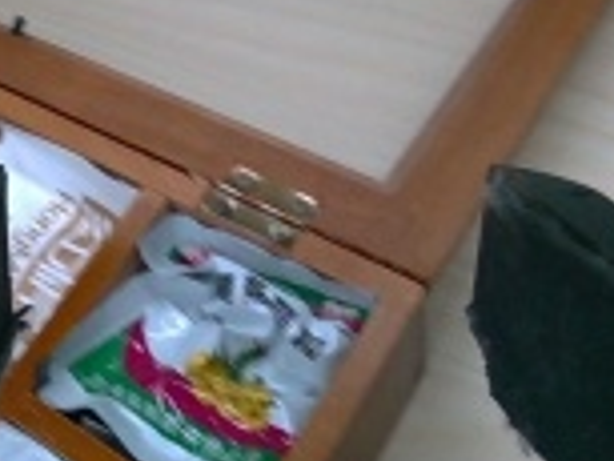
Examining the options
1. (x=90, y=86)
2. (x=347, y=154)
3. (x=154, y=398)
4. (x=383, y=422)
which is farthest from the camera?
(x=347, y=154)

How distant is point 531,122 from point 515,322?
144 millimetres

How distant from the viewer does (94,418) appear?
187 millimetres

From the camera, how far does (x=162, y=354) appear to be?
0.19m

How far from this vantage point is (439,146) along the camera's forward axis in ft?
0.71

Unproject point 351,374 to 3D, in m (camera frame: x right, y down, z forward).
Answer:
(0.008, 0.029, 0.183)

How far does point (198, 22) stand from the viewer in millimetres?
303

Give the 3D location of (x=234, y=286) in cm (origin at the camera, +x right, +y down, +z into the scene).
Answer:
(-1.7, 1.3, 20.0)

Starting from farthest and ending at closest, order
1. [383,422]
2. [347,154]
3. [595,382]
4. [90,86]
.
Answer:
[347,154]
[90,86]
[383,422]
[595,382]

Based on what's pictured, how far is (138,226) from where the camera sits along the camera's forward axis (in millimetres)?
205

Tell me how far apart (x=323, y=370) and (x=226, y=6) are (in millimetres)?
160

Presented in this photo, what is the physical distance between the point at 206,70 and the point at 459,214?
0.12 metres

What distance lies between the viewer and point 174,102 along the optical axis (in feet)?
0.75

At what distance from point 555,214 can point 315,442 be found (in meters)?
0.11

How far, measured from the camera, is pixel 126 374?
19.1 cm

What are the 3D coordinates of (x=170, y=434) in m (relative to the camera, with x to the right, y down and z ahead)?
(-0.029, 0.042, 0.183)

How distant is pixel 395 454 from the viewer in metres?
0.23

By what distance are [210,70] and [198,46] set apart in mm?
12

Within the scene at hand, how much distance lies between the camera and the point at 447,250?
0.647 feet

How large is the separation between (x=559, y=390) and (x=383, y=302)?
0.11 meters

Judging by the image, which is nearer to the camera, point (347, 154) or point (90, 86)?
point (90, 86)

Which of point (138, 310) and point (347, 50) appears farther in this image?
point (347, 50)

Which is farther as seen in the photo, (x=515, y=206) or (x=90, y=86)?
(x=90, y=86)
